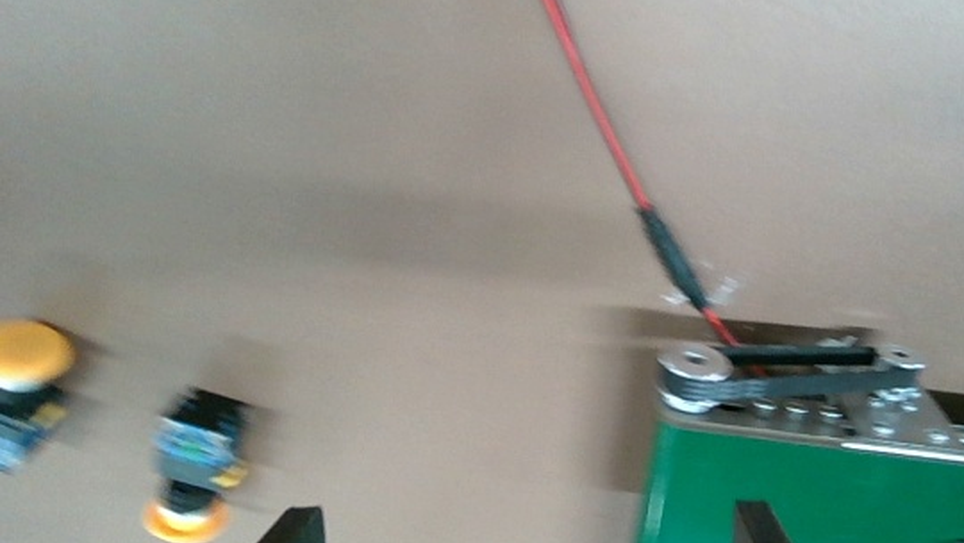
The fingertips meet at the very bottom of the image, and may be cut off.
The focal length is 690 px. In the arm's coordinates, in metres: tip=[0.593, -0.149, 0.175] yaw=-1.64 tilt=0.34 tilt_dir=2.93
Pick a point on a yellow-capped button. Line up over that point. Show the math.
Yellow-capped button: pixel (38, 352)
Where the gripper would land: (572, 230)
Gap right in the image: about -0.273 m
Gap up in the image: about -0.057 m
Image right, in the arm's axes = (cos(yaw), sin(yaw)) = (cos(-1.64), sin(-1.64)) = (-0.069, -0.998)
Image up, in the arm's axes = (-sin(yaw), cos(yaw)) = (0.998, -0.069)
Move = gap right * image right + gap up * image up = -0.273 * (-0.069, -0.998) + (-0.057) * (0.998, -0.069) = (-0.038, 0.276) m
New position = tip + move = (0.593, -0.149) + (-0.038, 0.276) = (0.555, 0.127) m
Distance to move = sqrt((-0.038)^2 + 0.276^2) = 0.279 m
Lined up before the move (within 0.02 m)? 0.279 >= 0.02, so no
